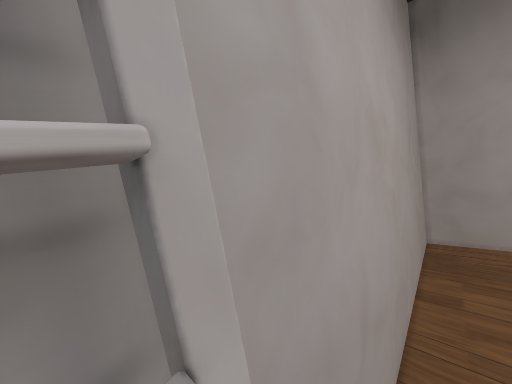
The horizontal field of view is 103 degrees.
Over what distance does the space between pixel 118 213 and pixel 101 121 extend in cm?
10.0

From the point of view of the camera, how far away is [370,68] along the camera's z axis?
3.269 feet

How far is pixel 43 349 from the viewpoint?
0.180 metres

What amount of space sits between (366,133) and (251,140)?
0.740 m

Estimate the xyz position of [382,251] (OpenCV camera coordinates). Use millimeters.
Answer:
(626, 294, 1007)

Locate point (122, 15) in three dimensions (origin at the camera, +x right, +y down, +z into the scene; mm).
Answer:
(-79, -104, 120)

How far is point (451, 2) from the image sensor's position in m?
1.968

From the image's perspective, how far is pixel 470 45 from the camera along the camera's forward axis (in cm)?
194.2

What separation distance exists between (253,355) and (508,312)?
6.793 feet

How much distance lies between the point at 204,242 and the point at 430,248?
10.074 ft

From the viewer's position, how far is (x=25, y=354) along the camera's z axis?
0.172 meters

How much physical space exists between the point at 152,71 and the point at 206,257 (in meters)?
0.132

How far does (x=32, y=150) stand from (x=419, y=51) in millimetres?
3176

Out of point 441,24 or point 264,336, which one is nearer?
point 264,336

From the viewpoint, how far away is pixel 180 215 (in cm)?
14.1

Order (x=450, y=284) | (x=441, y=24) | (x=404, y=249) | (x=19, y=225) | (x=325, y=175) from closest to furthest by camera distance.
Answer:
(x=19, y=225)
(x=325, y=175)
(x=404, y=249)
(x=450, y=284)
(x=441, y=24)

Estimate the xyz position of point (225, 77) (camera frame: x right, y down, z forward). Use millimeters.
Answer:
(-51, -192, 341)

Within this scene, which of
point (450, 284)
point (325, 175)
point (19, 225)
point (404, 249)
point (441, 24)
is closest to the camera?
point (19, 225)

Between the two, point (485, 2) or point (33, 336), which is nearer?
point (33, 336)

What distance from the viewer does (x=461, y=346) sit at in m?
1.216

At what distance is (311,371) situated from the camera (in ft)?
1.616

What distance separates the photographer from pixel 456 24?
197.5cm

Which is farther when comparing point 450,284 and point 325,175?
point 450,284
